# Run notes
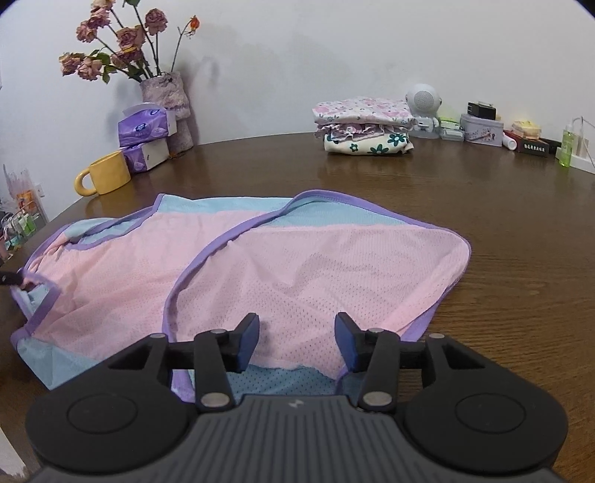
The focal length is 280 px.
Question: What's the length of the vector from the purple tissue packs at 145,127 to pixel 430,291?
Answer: 665 mm.

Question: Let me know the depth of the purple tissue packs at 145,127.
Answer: 541 mm.

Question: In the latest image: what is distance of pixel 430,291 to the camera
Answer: 176 mm.

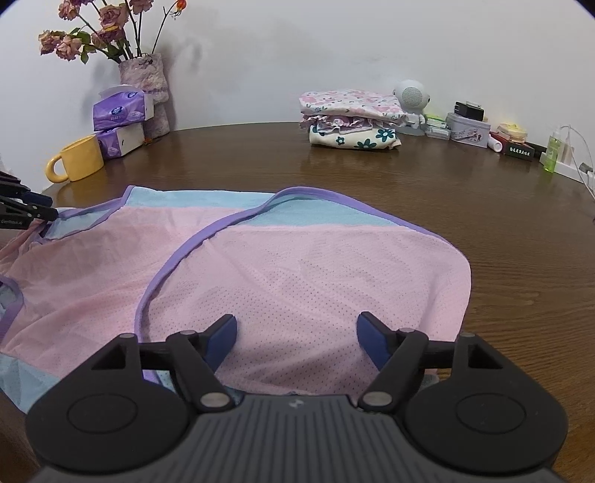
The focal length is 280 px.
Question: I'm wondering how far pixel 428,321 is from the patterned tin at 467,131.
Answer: 593 mm.

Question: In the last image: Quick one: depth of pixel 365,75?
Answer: 566 mm.

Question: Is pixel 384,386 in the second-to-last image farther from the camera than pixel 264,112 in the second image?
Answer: No.

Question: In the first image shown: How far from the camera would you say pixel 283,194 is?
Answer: 357 mm.

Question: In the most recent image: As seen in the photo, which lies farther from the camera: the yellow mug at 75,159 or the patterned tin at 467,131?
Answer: The patterned tin.

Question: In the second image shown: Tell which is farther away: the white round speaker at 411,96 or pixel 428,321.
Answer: The white round speaker at 411,96.

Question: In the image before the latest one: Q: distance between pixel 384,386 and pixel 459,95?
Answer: 755 mm.

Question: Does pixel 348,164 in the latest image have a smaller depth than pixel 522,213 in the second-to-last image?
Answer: No.

